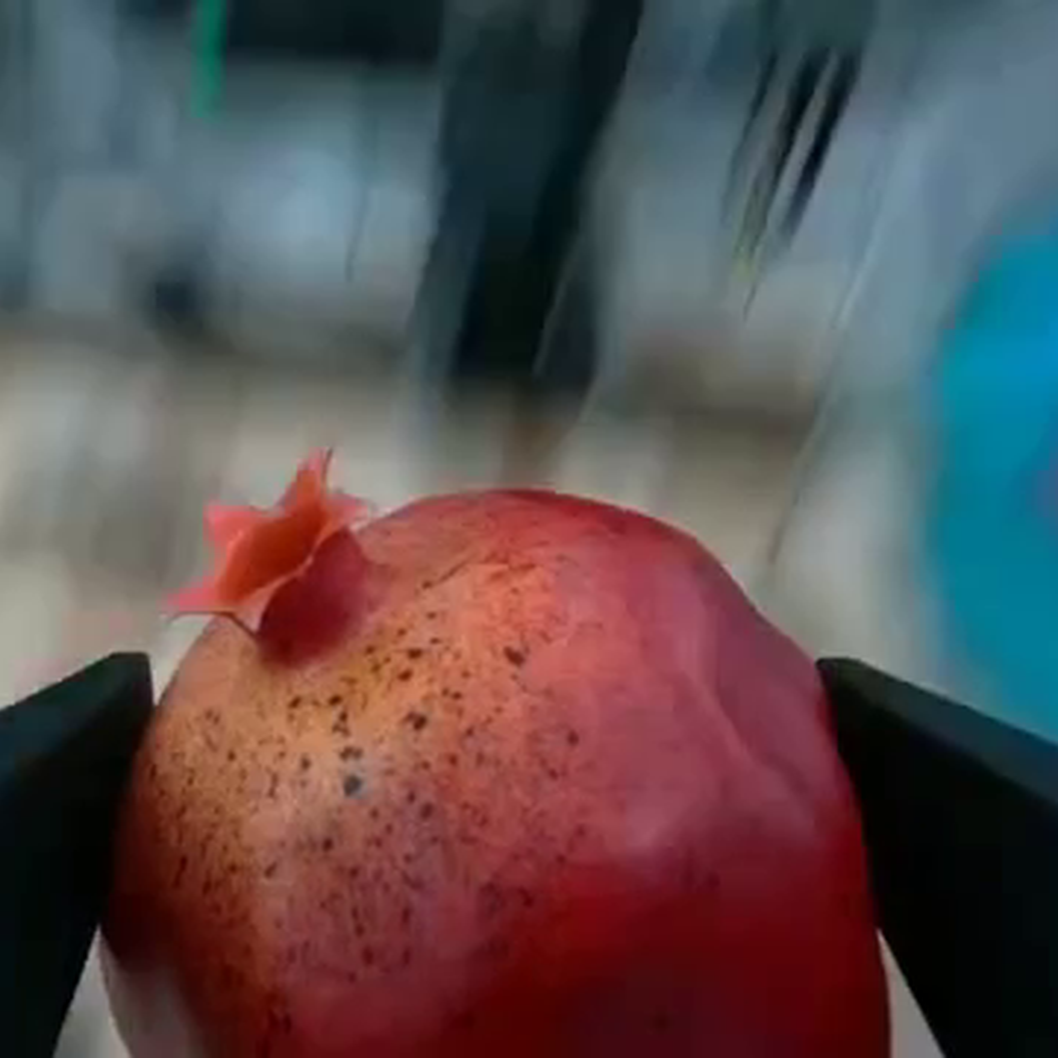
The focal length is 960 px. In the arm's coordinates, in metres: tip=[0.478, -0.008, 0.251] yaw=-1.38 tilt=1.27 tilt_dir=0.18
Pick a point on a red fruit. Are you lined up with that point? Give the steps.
Red fruit: at (492, 833)
Spot straight below the gripper: (489, 700)
Offset right in the picture: about -0.006 m
Offset up in the picture: about -0.035 m
Picture right, in the arm's axes = (cos(yaw), sin(yaw)) = (cos(-1.38), sin(-1.38)) = (0.190, -0.982)
Picture up, in the arm's axes = (-sin(yaw), cos(yaw)) = (0.982, 0.190)
Move = offset right * picture right + offset up * picture up = -0.006 * (0.190, -0.982) + (-0.035) * (0.982, 0.190) = (-0.036, -0.001) m
Goal = tip + move = (0.478, -0.008) + (-0.036, -0.001) = (0.442, -0.009) m
Length of the move = sqrt((-0.036)^2 + (-0.001)^2) = 0.036 m
Lined up (within 0.02 m)? 0.036 >= 0.02, so no
